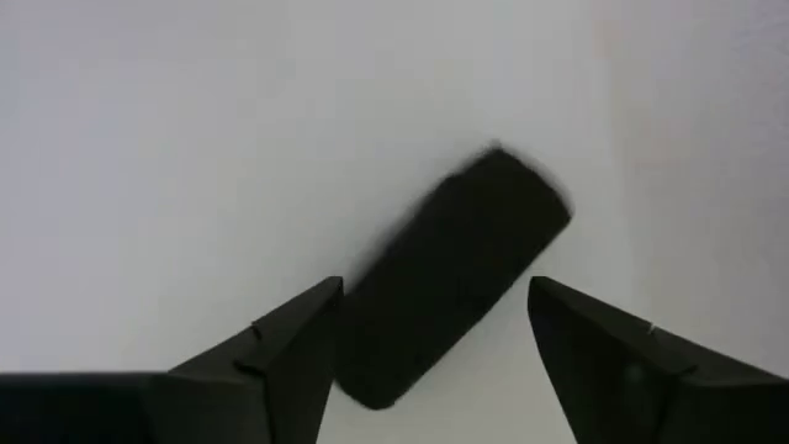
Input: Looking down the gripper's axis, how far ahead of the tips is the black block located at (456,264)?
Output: 4.0 cm
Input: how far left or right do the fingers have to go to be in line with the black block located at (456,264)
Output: right: 1.2 cm
